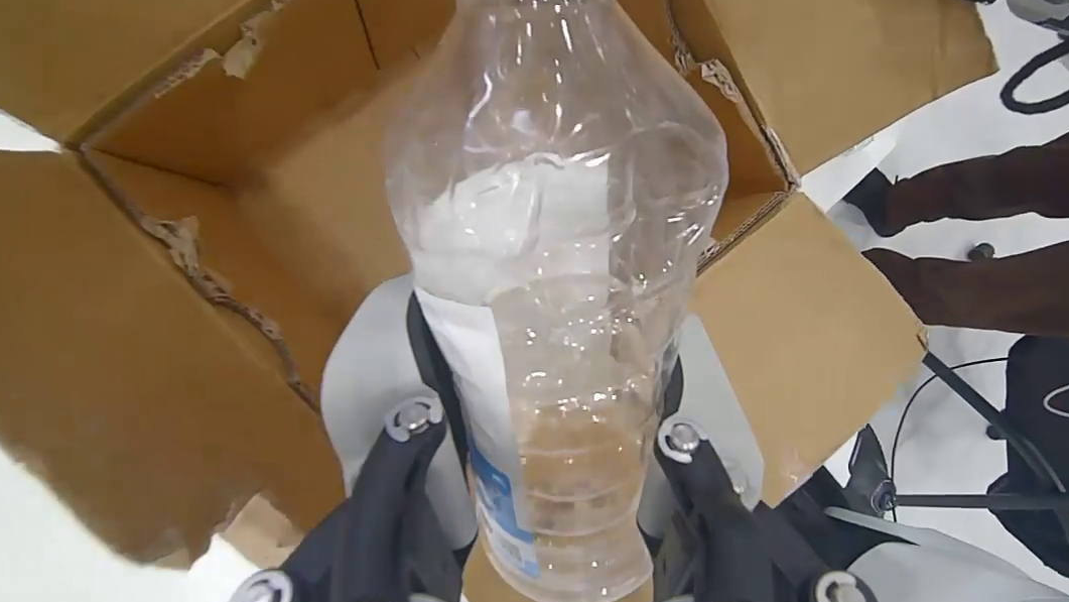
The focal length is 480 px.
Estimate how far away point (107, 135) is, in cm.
20.7
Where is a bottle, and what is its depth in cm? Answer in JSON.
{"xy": [558, 168], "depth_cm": 7.8}
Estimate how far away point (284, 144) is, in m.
0.356
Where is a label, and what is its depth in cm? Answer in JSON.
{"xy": [464, 331], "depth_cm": 9.4}
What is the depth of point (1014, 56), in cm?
131.0
